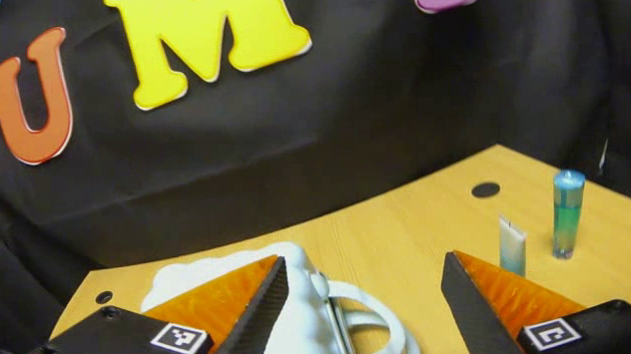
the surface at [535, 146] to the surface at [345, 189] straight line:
18 inches
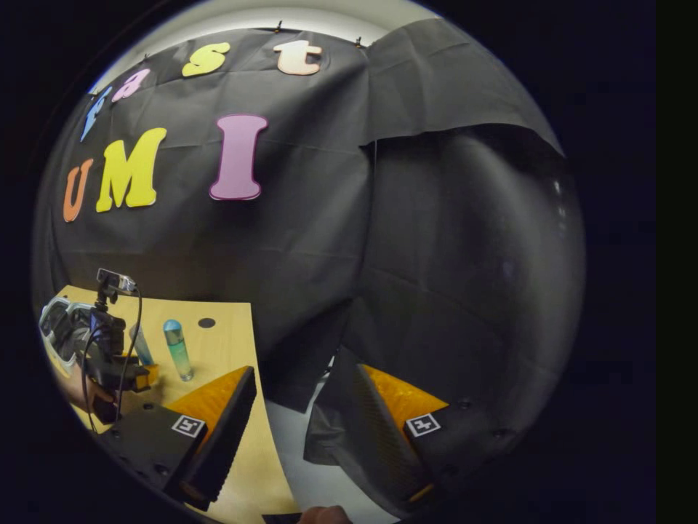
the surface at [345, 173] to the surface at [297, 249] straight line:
14 inches
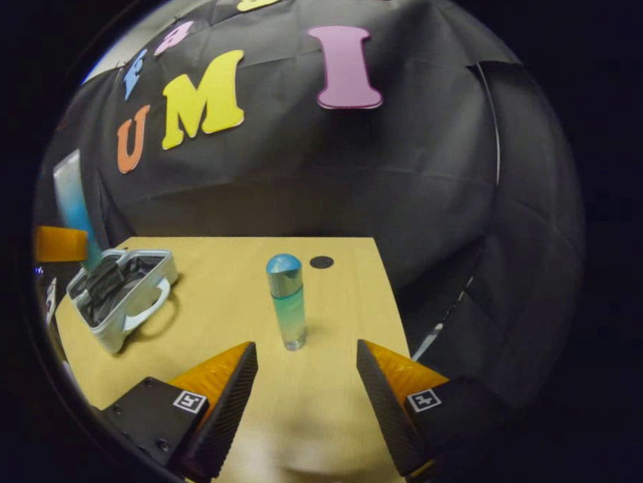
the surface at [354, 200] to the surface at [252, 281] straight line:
15 inches
